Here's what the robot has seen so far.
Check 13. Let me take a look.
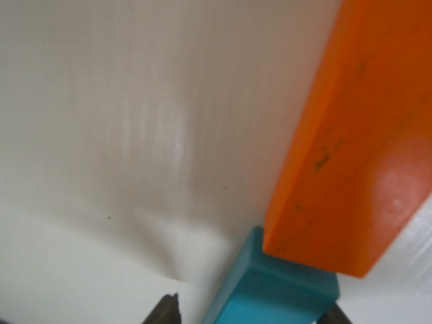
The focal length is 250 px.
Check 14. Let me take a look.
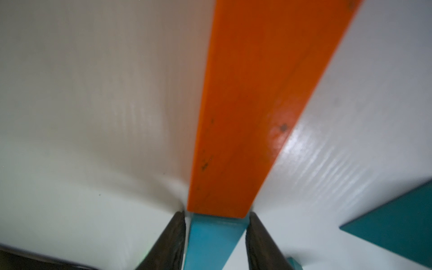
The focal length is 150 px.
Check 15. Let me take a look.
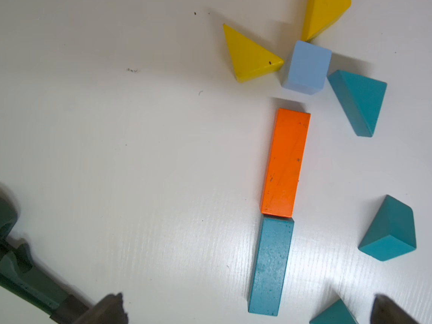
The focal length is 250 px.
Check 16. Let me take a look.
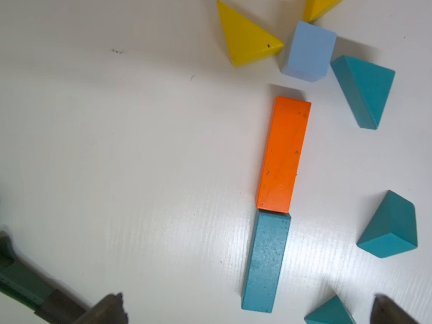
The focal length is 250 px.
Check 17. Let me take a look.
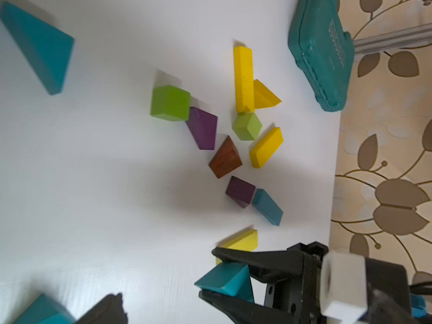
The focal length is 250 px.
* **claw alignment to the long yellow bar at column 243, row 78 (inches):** left: 0.2 and up: 1.1
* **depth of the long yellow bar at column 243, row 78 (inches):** 14.9
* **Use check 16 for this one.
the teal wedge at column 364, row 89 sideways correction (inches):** right: 3.4
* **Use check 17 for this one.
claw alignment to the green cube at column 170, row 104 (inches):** left: 3.1 and up: 0.9
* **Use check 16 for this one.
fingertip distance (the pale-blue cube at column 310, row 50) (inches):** 6.3
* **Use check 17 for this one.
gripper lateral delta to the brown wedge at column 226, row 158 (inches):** left: 1.2
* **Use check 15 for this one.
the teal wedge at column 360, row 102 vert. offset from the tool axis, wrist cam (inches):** up: 1.5
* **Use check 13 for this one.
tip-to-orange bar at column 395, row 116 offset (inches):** right: 1.0, up: 2.9 and back: 0.7
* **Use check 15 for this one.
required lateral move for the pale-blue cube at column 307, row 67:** right
